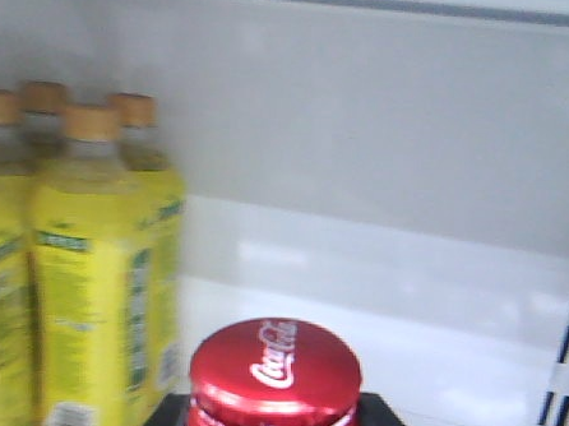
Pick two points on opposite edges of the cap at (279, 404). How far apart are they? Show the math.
Real size ≈ 2.4 cm
Opposite edges: (191, 400), (354, 408)
Apparent size = √((354 - 191)² + (408 - 400)²) = 163 px
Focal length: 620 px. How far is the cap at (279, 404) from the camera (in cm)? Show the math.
Depth = focal length × real size / apparent size = 620 × 2.4 / 163 = 9.1 cm
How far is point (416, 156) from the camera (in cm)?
39.3
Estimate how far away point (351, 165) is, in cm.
40.7
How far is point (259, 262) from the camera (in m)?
0.452
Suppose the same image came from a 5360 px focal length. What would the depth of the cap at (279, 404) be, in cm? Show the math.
Depth = focal length × real size / apparent size = 5360 × 2.4 / 163 = 78.9 cm
